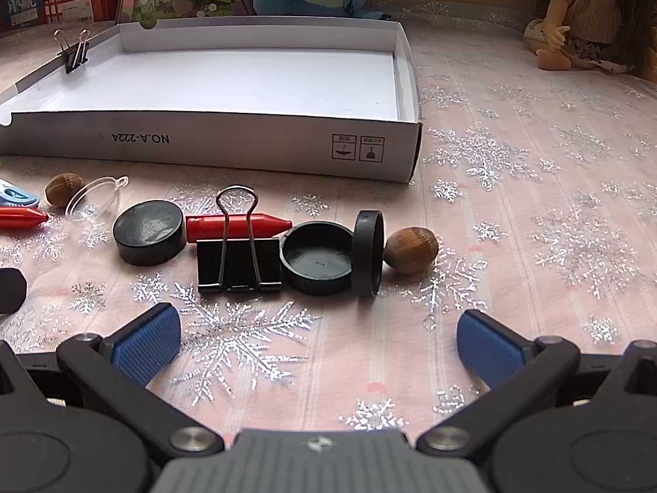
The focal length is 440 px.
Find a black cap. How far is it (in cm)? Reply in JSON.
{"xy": [319, 265], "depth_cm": 17.3}
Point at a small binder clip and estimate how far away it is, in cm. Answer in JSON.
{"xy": [72, 55], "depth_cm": 33.4}
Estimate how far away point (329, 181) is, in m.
0.23
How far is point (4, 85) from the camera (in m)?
0.37
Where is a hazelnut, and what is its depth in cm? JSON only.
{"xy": [411, 250], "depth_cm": 17.1}
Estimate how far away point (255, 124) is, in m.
0.22
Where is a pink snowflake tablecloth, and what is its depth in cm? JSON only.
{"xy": [531, 197], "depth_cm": 22.1}
